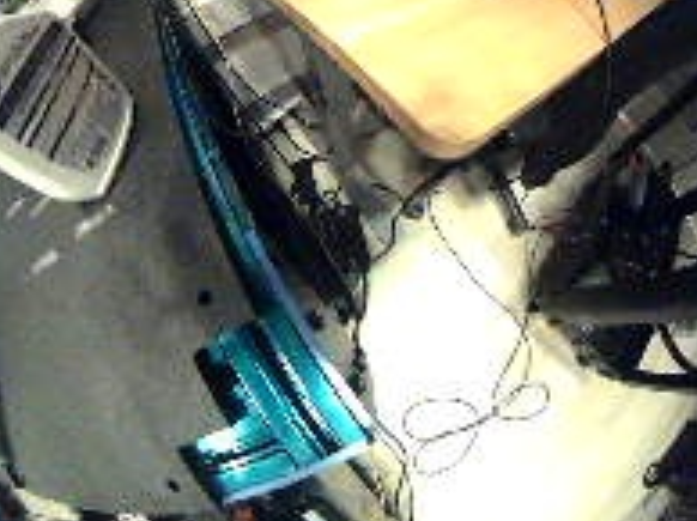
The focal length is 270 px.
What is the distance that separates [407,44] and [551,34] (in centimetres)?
18.2

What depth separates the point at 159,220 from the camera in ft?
0.505

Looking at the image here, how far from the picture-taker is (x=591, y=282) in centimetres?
60.5

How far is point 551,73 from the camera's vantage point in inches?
6.59

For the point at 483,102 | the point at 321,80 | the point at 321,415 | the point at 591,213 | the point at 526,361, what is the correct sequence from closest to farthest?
1. the point at 321,415
2. the point at 483,102
3. the point at 321,80
4. the point at 591,213
5. the point at 526,361

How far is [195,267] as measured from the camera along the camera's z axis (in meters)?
0.148

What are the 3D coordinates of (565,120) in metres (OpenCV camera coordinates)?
(0.345, -0.198, 0.308)

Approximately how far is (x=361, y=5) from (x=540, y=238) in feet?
3.492

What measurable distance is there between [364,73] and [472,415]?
108.5 cm

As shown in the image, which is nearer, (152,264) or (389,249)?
(152,264)

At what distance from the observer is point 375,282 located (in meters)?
0.946

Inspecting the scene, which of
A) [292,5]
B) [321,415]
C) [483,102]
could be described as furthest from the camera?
[292,5]

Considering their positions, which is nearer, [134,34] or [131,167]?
[131,167]

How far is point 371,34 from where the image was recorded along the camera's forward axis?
0.591ft

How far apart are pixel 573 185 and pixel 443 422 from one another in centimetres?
111.4

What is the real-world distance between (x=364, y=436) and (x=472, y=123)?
0.677 ft

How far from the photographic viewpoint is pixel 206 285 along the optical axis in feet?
0.478

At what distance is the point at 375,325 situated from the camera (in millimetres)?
926

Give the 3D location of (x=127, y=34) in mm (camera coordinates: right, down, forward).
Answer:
(-294, -268, 200)

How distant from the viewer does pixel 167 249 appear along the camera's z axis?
15.0 cm

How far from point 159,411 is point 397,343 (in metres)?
0.847

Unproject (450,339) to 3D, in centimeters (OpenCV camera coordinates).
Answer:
(34.7, 28.3, 90.8)

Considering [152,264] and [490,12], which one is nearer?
[152,264]
